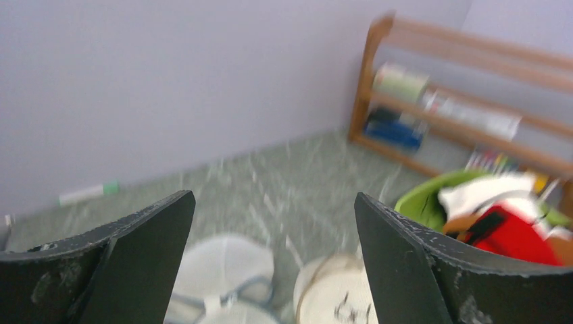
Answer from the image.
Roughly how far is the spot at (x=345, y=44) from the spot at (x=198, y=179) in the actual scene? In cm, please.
46.9 cm
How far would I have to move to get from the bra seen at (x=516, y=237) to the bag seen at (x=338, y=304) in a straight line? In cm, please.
28.3 cm
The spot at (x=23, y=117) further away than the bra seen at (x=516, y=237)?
Yes
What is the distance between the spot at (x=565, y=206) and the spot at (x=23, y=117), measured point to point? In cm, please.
106.5 cm
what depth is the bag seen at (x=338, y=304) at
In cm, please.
44.7 cm
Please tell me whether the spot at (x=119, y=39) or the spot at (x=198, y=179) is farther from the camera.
The spot at (x=198, y=179)
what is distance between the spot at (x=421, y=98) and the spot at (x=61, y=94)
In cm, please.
72.3 cm
